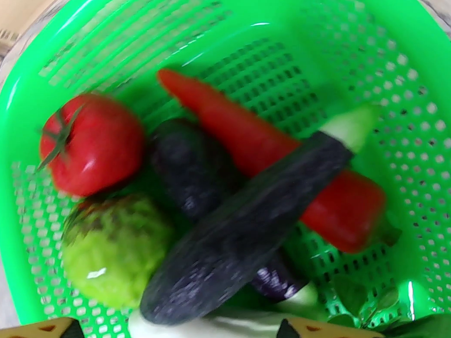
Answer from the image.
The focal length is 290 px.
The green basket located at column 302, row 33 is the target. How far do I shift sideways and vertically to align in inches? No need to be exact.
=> The move is 3 in right and 4 in up.
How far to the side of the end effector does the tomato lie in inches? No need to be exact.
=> It's 2 in left.
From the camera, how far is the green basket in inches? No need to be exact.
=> About 6 in from the camera.
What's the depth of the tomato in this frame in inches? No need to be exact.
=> I'd estimate 7 in.
